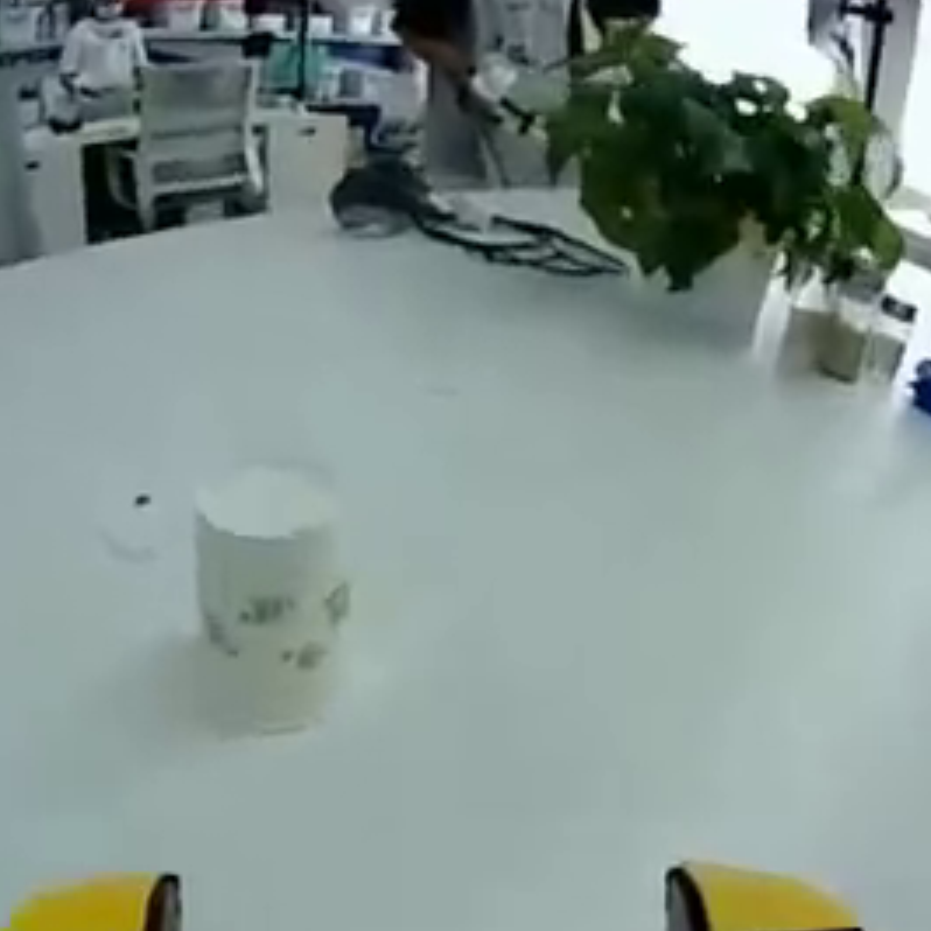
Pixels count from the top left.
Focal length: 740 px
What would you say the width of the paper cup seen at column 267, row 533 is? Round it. 5cm
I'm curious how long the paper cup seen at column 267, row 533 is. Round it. 10cm
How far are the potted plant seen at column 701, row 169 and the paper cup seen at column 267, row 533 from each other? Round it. 53cm
